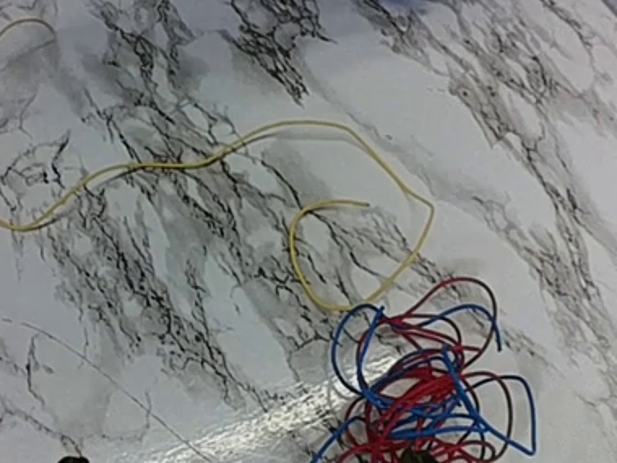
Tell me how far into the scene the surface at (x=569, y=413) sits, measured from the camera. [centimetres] 26.6 centimetres
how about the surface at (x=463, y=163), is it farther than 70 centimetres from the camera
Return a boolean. False
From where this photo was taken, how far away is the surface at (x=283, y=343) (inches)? 10.2 inches
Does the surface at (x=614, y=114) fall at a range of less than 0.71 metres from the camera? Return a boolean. True
